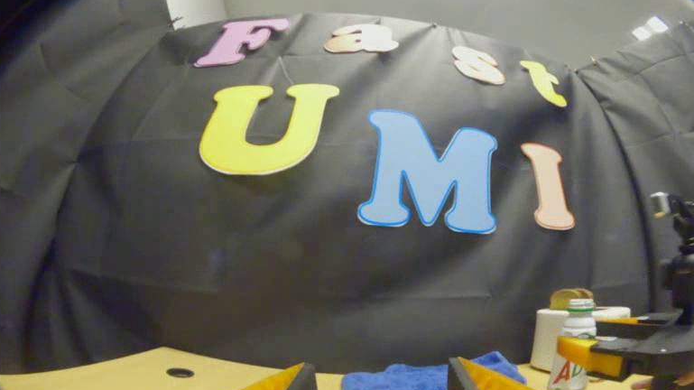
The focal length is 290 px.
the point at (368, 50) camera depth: 35 in
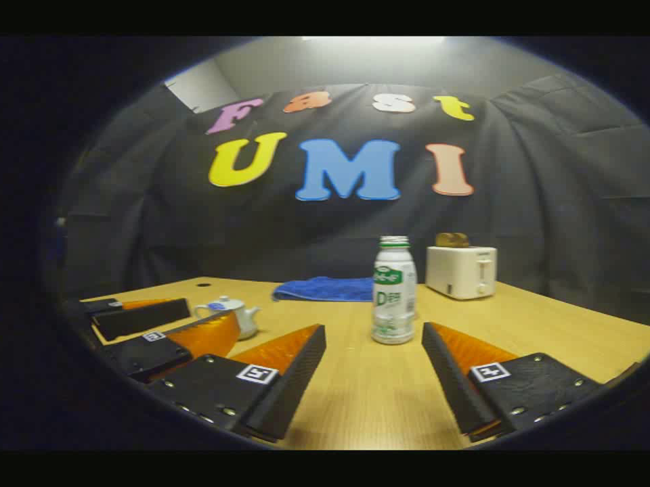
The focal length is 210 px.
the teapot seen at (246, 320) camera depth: 11 in
